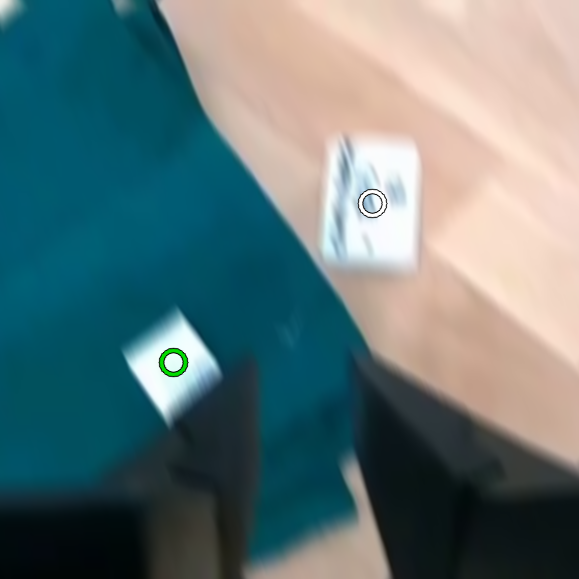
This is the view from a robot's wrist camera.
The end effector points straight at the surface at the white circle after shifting 3.1 cm to the right and 1.6 cm up.
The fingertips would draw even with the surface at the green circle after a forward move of 7.5 cm.
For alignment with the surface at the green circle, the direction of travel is left.
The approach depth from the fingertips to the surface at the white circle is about 10.0 cm.
